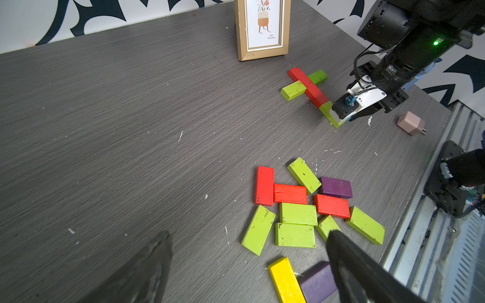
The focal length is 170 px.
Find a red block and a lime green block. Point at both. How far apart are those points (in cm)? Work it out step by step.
Red block: pixel (331, 205), depth ~ 28.6 cm
Lime green block: pixel (361, 222), depth ~ 28.4 cm
Difference in the image plane ~ 5.6 cm
Depth difference = 28.6 - 28.4 = 0.2 cm
Straight-line distance = sqrt(difference in the image plane**2 + depth difference**2) = sqrt(5.6**2 + 0.2**2) = 5.6 cm
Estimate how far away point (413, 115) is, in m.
0.424
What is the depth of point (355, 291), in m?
0.077
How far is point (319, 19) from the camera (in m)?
0.627
